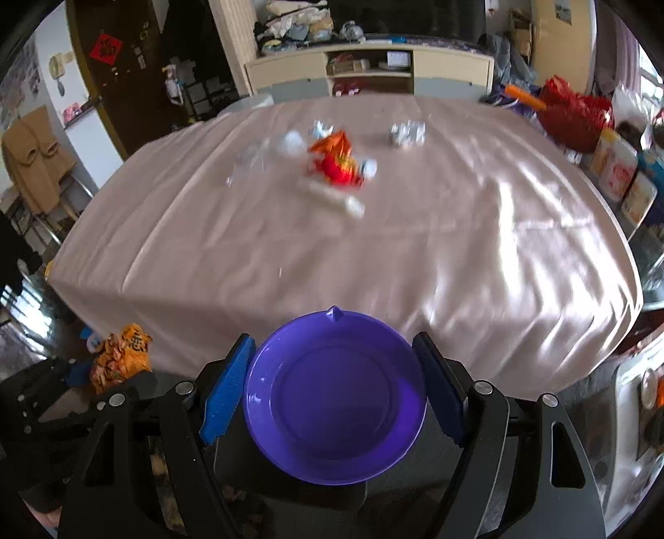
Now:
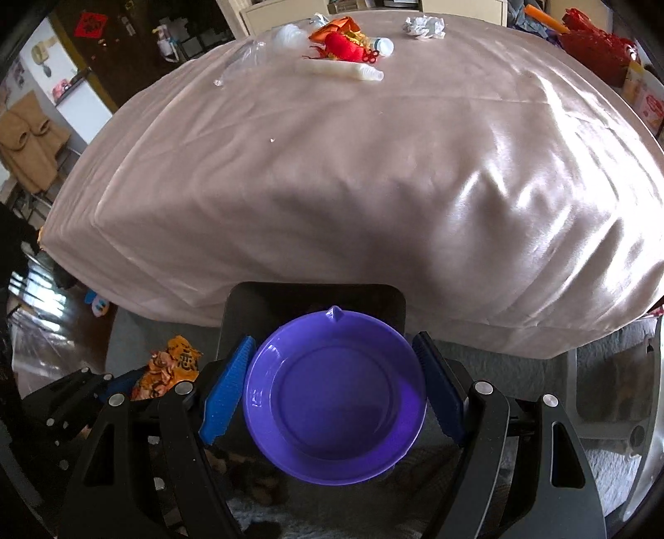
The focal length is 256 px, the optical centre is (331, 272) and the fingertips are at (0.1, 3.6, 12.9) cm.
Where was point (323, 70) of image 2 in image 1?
[319, 196]
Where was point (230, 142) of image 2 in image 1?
[248, 265]
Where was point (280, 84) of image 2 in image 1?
[284, 202]
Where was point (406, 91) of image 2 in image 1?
[381, 228]
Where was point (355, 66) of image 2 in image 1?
[343, 198]
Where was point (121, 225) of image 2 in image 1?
[151, 305]
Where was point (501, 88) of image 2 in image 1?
[459, 213]
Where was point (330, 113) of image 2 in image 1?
[323, 252]
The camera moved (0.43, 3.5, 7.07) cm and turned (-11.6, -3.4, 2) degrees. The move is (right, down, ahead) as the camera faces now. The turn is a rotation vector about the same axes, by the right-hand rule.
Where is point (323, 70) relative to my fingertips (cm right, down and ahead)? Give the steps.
In image 1: (319, 196)
Lens distortion: too large to triangulate
Depth ≈ 15.9 cm
Right of the camera ≈ -0.6 cm
Down from the camera ≈ -16.3 cm
From the fingertips = (right, down, depth) - fingertips = (-0.6, -16.3, 15.9) - (0.1, 3.6, 12.9) = (-0.7, -19.9, 3.0) cm
Would closing now pinch that exact spot? no
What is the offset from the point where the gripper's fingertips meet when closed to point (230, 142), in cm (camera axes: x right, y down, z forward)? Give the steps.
In image 1: (248, 265)
Lens distortion: too large to triangulate
Depth ≈ 13.8 cm
Right of the camera ≈ -6.4 cm
Down from the camera ≈ -8.2 cm
From the fingertips = (right, down, depth) - fingertips = (-6.4, -8.2, 13.8) - (0.1, 3.6, 12.9) = (-6.5, -11.8, 0.9) cm
Would closing now pinch that exact spot? no
